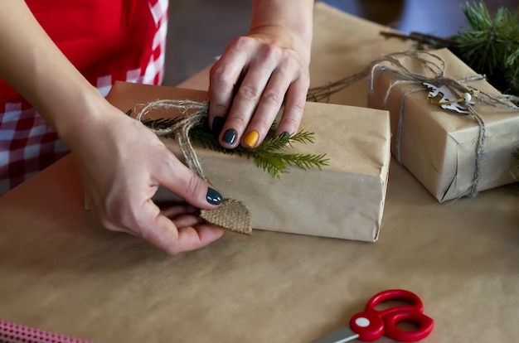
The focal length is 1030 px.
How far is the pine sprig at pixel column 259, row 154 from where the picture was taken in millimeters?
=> 879 mm
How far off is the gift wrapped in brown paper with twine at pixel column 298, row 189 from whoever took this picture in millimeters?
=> 887 mm
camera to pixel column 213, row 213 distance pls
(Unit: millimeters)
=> 878 mm
